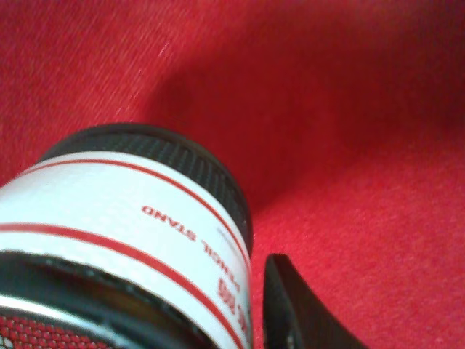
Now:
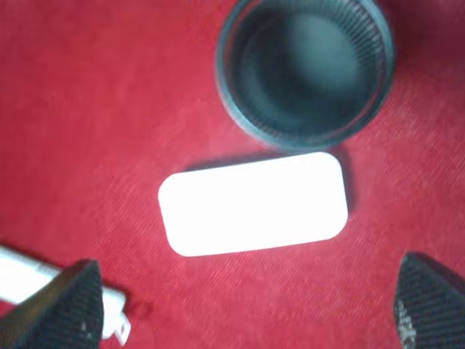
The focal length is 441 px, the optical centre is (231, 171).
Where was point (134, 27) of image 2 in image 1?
out of view
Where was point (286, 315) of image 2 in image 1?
out of view
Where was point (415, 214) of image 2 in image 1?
out of view
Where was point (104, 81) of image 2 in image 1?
out of view
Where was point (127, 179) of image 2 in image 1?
out of view
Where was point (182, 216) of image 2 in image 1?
out of view
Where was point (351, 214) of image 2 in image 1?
out of view
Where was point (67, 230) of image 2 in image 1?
out of view
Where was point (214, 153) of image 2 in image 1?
out of view
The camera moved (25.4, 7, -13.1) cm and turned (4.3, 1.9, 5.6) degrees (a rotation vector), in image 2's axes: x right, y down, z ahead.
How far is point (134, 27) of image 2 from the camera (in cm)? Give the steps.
In image 1: out of view, so can't triangulate
Depth by eye ≈ 32.8 cm
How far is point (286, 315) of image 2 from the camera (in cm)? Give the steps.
In image 1: out of view, so can't triangulate
Depth by eye ≈ 34.4 cm
